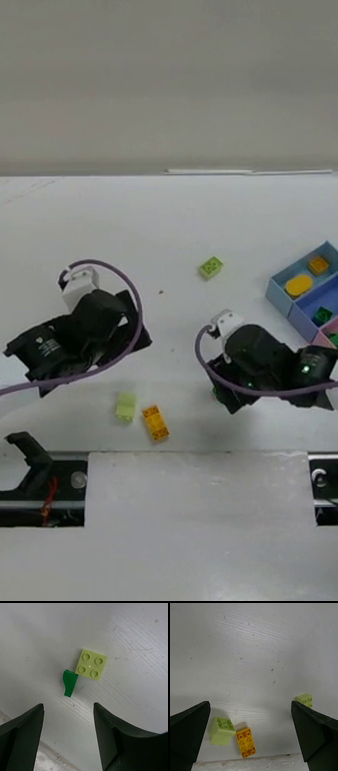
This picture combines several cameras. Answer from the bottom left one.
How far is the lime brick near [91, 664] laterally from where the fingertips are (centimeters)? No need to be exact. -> right by 3
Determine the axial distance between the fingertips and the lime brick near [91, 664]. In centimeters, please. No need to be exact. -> 5
